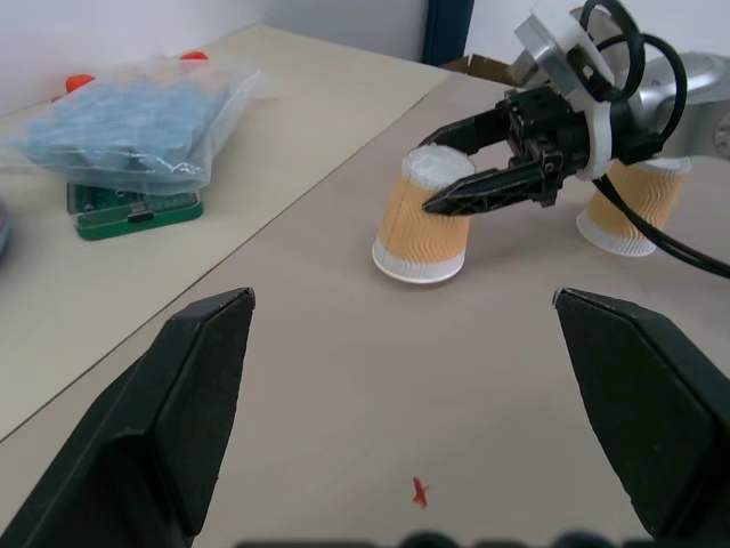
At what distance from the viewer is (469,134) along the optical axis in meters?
0.346

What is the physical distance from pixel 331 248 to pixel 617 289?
0.241 meters

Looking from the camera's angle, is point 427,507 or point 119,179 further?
point 119,179

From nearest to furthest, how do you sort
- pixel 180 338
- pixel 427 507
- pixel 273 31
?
pixel 180 338, pixel 427 507, pixel 273 31

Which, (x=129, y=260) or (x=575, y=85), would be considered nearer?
(x=575, y=85)

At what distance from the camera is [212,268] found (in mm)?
369

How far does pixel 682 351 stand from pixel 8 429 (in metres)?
0.328

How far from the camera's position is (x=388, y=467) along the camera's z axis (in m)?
0.252

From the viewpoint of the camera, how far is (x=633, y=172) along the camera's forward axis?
0.367 metres

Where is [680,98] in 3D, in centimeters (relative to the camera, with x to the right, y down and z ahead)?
(19.2, -10.9, 27.1)

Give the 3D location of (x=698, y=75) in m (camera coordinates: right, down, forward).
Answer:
(0.209, -0.126, 0.279)

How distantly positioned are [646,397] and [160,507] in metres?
0.076

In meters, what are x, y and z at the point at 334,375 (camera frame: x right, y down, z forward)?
(-0.020, 0.065, 0.296)

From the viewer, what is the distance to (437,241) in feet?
1.073

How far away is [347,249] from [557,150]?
183 millimetres

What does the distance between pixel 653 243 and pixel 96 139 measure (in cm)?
48.6

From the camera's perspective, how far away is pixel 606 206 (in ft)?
1.297

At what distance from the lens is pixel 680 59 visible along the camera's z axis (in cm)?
27.2

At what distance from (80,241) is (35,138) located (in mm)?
92

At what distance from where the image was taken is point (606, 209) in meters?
0.396

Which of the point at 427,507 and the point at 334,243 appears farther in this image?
the point at 334,243

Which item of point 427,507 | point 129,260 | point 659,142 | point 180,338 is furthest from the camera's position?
point 129,260

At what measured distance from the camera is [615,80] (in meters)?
0.279
